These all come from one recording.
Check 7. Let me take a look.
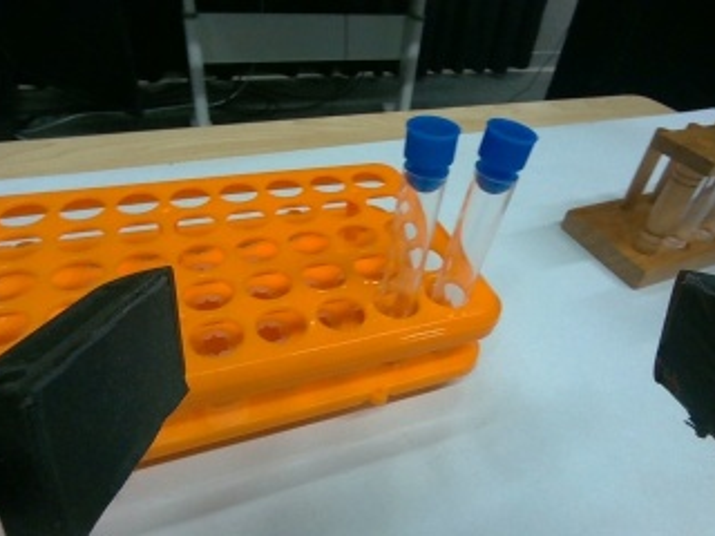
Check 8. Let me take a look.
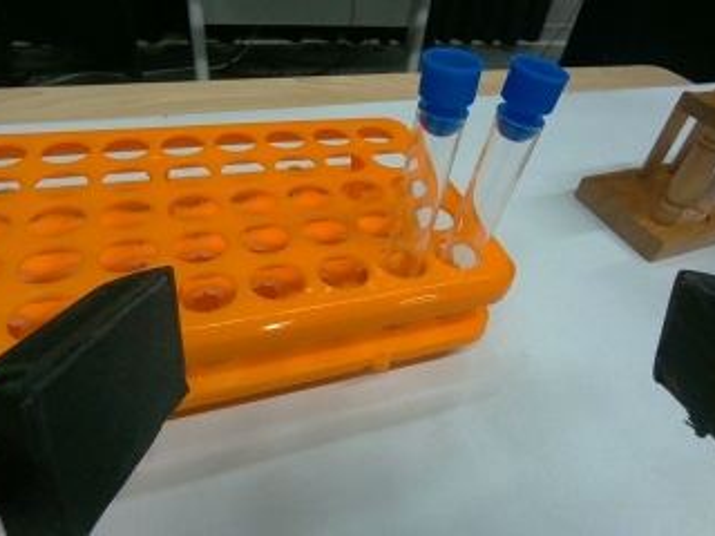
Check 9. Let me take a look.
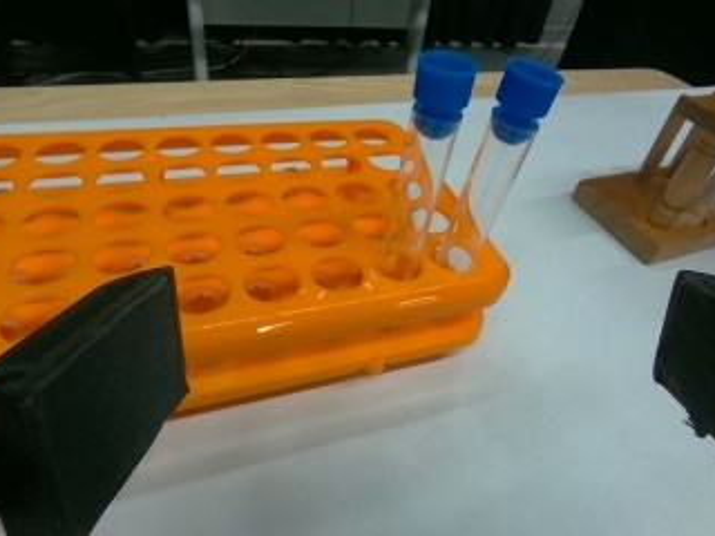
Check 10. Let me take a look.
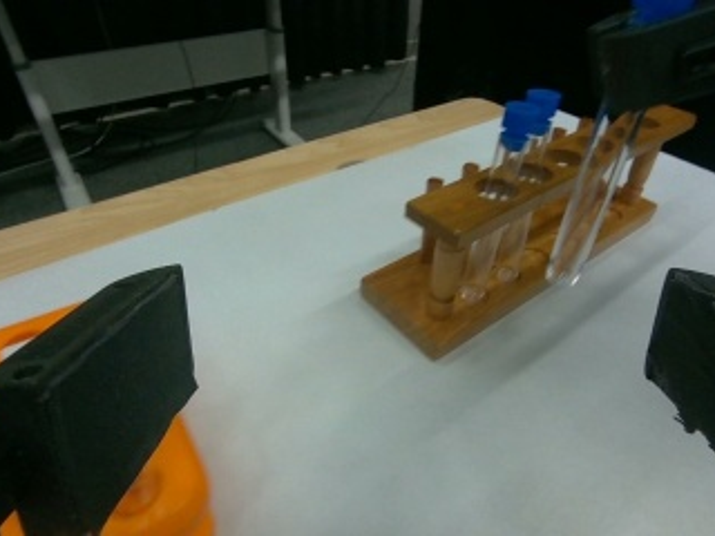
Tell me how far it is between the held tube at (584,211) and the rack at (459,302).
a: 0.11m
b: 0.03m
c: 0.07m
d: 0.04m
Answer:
a
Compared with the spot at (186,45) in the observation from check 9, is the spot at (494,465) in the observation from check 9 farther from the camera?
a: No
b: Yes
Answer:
a
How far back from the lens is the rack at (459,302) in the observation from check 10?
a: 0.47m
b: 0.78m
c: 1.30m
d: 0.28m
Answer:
d
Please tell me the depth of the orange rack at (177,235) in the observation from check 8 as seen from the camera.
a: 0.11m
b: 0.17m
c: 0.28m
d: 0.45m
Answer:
b
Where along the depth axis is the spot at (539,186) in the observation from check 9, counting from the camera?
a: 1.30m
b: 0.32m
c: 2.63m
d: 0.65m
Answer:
b
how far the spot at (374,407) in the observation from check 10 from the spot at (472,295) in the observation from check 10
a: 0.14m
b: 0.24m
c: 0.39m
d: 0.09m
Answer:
d
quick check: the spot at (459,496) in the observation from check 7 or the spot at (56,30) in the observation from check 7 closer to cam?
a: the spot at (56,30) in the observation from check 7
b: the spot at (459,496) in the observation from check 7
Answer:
b
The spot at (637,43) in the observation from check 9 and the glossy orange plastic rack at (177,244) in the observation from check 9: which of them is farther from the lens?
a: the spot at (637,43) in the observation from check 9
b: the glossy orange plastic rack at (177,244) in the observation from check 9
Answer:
a
